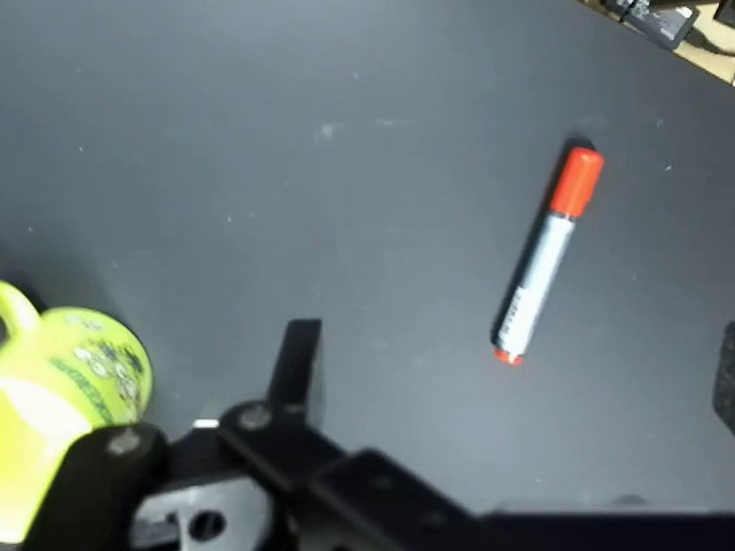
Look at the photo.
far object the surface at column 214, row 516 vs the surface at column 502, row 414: the surface at column 502, row 414
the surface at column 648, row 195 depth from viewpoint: 41.9 cm
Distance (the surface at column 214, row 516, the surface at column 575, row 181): 33.1 cm
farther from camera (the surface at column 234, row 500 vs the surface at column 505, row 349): the surface at column 505, row 349
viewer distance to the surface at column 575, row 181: 40.2 cm
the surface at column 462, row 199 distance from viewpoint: 41.5 cm
